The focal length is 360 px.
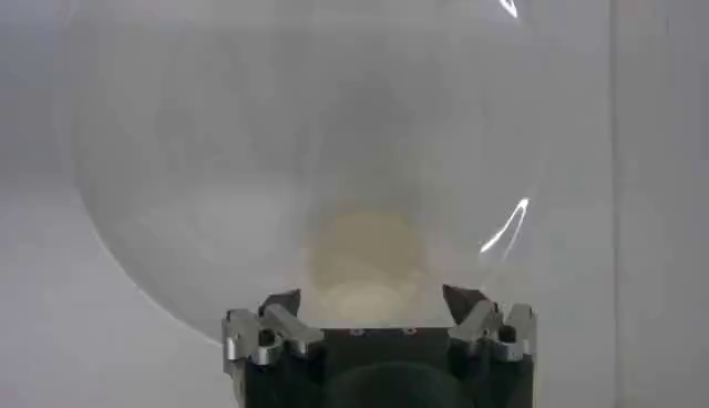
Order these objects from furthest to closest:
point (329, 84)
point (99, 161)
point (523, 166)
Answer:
point (523, 166)
point (329, 84)
point (99, 161)

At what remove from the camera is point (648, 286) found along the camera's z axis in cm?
33.6

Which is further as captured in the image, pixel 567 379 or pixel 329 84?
pixel 567 379

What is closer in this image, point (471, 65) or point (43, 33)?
point (43, 33)

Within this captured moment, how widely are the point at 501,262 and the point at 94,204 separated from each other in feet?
0.933

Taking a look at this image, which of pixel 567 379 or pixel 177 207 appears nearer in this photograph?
pixel 177 207

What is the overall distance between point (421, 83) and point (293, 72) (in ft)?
0.301

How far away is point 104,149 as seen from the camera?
20.4 cm

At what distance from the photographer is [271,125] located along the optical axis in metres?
0.236

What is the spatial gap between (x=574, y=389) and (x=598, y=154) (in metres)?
0.214

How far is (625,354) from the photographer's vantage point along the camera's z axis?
335 millimetres

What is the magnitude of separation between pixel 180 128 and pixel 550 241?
0.295m

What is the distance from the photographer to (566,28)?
29.3 centimetres

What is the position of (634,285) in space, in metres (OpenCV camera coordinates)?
(0.257, 0.071, 0.331)

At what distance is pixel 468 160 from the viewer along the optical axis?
0.275 m

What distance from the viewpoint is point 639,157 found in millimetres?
321

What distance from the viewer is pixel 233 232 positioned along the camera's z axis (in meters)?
0.234

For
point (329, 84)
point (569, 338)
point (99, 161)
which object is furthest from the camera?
point (569, 338)

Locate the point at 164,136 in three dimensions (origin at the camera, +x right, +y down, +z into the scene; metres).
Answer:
(-0.117, -0.044, 0.219)

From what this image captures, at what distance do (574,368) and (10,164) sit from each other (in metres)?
0.449

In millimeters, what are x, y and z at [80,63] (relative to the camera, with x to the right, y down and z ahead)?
(-150, -78, 193)

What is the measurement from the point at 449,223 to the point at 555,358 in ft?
0.548

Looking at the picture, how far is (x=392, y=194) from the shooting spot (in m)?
0.261
